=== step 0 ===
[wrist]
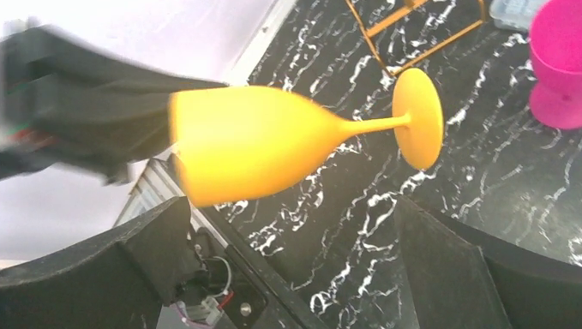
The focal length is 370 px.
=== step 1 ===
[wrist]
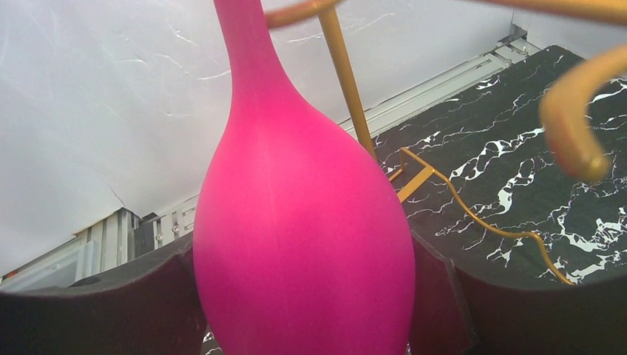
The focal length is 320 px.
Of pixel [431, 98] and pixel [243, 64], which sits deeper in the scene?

pixel [431, 98]

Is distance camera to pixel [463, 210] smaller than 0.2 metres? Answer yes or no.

no

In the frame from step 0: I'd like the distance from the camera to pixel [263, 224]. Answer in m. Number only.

0.628

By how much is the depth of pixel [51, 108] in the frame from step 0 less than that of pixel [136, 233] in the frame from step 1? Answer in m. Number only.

0.342

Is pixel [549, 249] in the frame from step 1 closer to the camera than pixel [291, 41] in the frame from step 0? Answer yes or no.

yes

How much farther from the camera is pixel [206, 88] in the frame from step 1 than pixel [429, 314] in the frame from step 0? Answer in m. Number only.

0.340

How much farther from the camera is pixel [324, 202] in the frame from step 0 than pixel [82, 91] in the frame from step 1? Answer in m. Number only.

0.189

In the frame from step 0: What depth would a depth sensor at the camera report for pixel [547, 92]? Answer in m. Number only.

0.447

